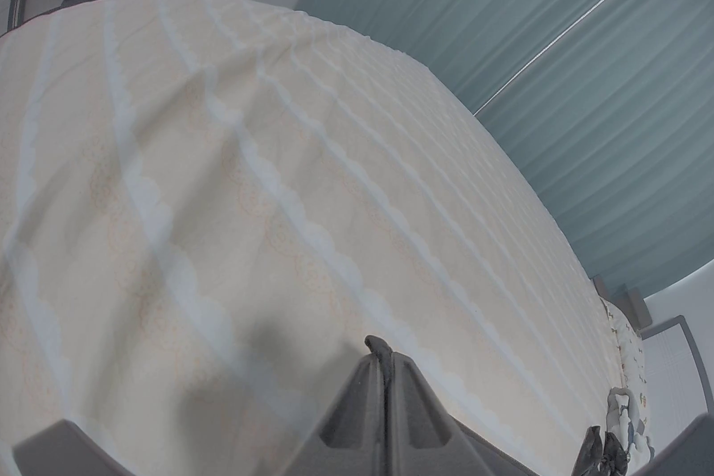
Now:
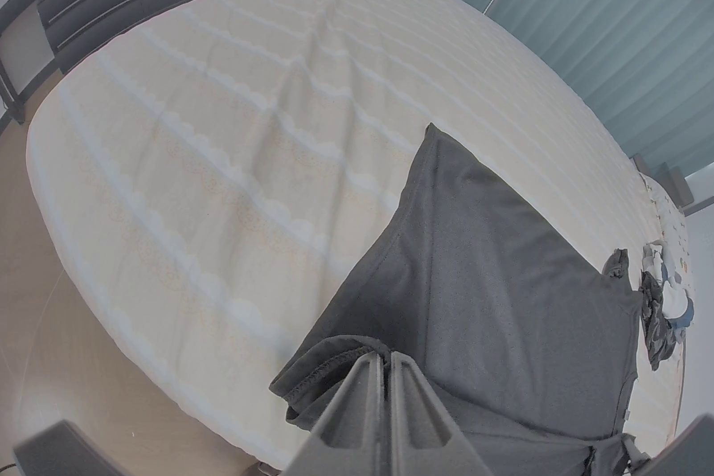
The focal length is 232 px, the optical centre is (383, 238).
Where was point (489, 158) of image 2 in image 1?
[455, 380]
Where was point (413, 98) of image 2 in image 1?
[335, 243]
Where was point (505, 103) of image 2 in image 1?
[490, 244]
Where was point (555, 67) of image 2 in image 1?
[531, 183]
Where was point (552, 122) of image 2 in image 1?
[537, 265]
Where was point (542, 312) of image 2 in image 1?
out of view
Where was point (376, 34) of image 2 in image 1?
[327, 101]
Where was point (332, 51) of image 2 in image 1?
[221, 110]
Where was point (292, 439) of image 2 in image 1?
out of view
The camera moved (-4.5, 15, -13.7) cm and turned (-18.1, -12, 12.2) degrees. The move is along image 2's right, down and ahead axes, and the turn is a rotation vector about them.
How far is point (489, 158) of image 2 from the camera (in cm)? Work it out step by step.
Match in image 1: (455, 380)
Lens distortion: too large to triangulate
Depth by eye ≈ 29.6 cm
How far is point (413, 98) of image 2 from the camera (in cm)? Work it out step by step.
Match in image 1: (335, 243)
Lens distortion: too large to triangulate
Depth by eye ≈ 28.5 cm
